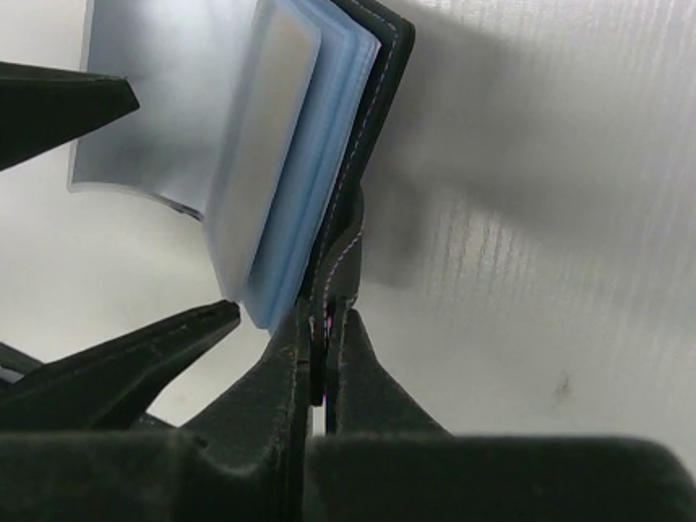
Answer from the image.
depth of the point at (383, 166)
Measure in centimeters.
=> roughly 20.6 centimetres
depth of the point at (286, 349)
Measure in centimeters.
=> roughly 11.5 centimetres
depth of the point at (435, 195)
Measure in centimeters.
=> roughly 20.1 centimetres
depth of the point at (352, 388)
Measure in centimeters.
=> roughly 9.6 centimetres
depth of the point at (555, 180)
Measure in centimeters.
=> roughly 18.1 centimetres
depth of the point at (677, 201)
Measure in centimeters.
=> roughly 16.7 centimetres
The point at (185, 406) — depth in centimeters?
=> roughly 29.3 centimetres
